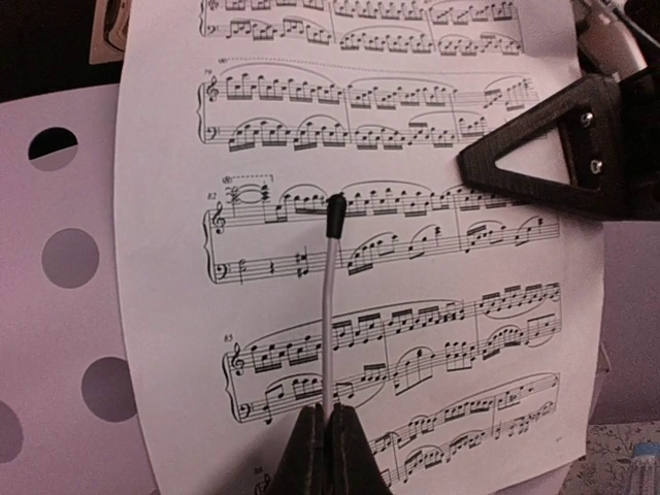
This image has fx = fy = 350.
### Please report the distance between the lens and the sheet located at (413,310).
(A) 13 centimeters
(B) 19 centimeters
A

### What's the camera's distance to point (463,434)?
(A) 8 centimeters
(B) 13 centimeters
B

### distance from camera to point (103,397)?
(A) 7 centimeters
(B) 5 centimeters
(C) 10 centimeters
C

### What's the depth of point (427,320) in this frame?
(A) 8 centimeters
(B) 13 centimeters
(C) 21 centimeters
B

